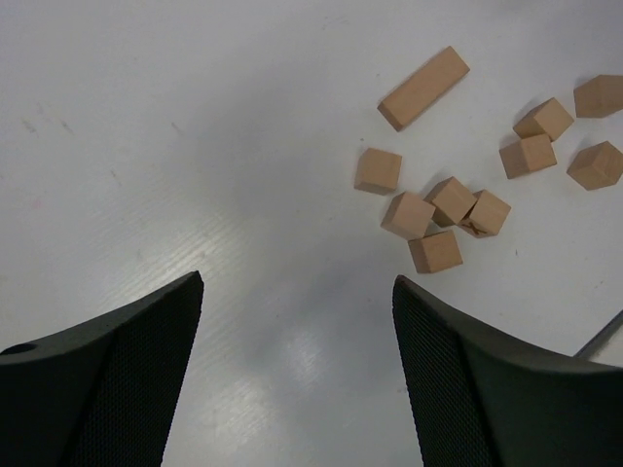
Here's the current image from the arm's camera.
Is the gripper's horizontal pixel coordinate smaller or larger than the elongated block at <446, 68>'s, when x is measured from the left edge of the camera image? smaller
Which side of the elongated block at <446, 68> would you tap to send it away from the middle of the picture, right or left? left
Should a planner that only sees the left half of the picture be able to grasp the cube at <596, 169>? no
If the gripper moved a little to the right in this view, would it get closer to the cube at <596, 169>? yes
